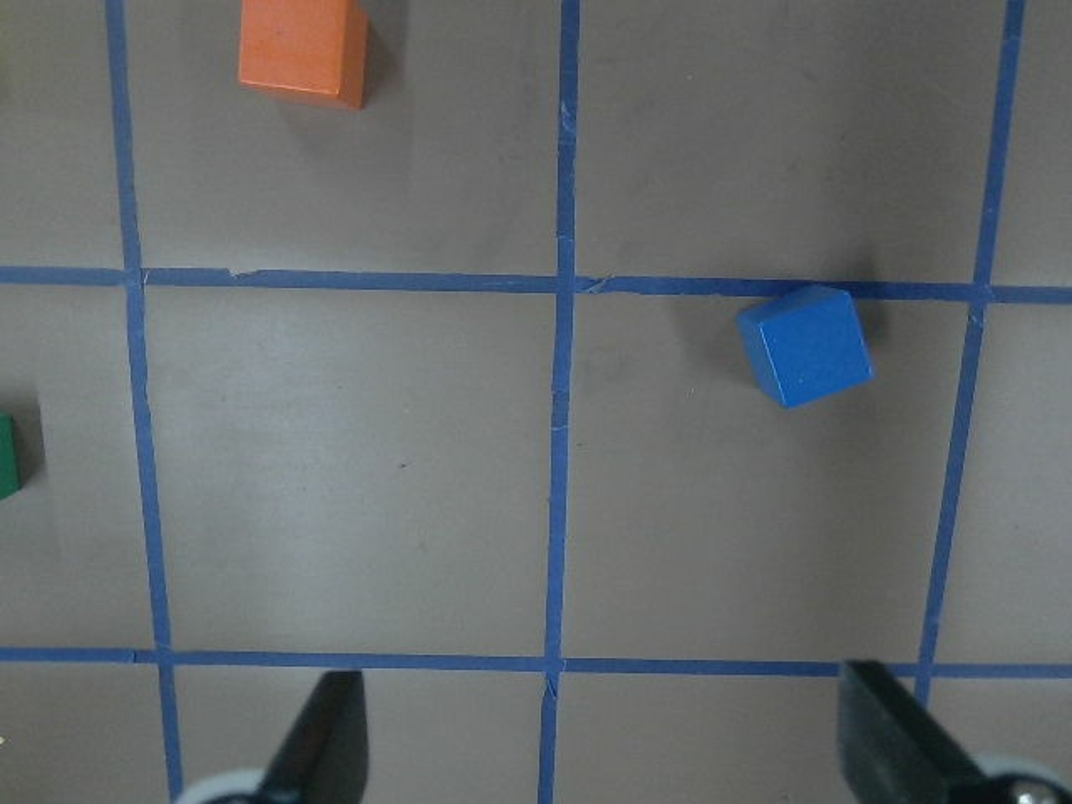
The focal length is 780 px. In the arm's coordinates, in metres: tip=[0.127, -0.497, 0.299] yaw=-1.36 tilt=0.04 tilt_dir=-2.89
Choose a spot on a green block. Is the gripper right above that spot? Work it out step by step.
Green block: at (9, 468)
Spot straight below the gripper: (560, 423)
Error right in the image ≈ -0.326 m
Error up in the image ≈ -0.019 m
Image right, in the arm's axes = (cos(yaw), sin(yaw)) = (cos(-1.36), sin(-1.36)) = (0.209, -0.978)
Image up, in the arm's axes = (-sin(yaw), cos(yaw)) = (0.978, 0.209)
Move = error right × image right + error up × image up = -0.326 × (0.209, -0.978) + (-0.019) × (0.978, 0.209) = (-0.087, 0.315) m
Target = tip + move = (0.127, -0.497) + (-0.087, 0.315) = (0.040, -0.182) m
Distance to move = √((-0.087)² + 0.315²) = 0.327 m
Lined up (within 0.02 m)? 0.327 ≥ 0.02, so no
